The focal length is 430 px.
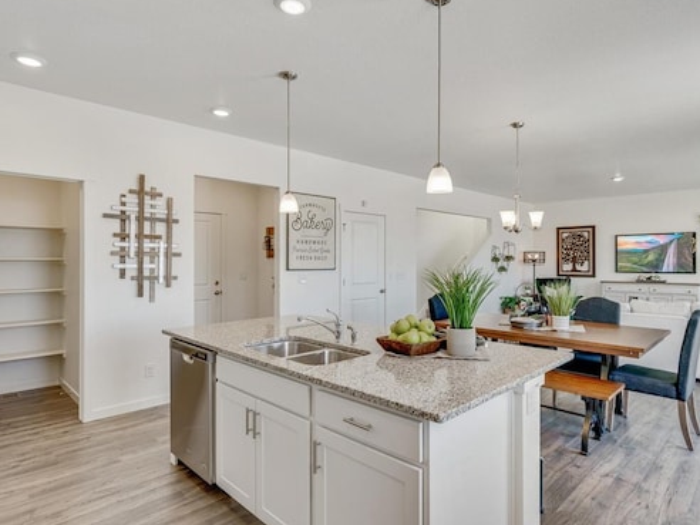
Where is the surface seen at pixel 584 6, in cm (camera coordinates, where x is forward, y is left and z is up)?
(197, -113, 123)

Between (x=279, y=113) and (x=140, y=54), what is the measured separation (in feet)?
3.85

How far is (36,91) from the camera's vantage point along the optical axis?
134 inches

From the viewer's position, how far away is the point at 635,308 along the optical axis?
4658 millimetres

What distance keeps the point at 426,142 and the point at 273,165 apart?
1.64 meters

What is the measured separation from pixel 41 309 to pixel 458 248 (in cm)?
681

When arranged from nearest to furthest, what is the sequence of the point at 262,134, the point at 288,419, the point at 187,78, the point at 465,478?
the point at 465,478 < the point at 288,419 < the point at 187,78 < the point at 262,134

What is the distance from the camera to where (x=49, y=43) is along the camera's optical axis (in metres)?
2.65

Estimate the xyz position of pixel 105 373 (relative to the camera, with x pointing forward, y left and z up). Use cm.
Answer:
(373, 198, -91)

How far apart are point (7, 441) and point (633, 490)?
418 cm

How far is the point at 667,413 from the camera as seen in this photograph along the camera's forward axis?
11.6ft

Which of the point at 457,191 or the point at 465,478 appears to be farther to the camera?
the point at 457,191

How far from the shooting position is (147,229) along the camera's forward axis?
12.9ft

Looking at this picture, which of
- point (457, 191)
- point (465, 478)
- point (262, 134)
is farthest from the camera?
point (457, 191)

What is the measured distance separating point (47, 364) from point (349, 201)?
3638 mm

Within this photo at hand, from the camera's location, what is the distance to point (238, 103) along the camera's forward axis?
11.4 ft

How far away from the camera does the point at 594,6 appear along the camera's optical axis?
1963 mm

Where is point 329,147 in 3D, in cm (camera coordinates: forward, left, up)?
(473, 21, 126)

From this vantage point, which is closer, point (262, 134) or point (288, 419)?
point (288, 419)

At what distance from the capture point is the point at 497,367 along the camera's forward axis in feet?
5.85

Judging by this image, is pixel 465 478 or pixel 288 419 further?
pixel 288 419

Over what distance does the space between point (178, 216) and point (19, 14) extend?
1.94 m

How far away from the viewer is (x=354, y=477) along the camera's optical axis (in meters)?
1.58
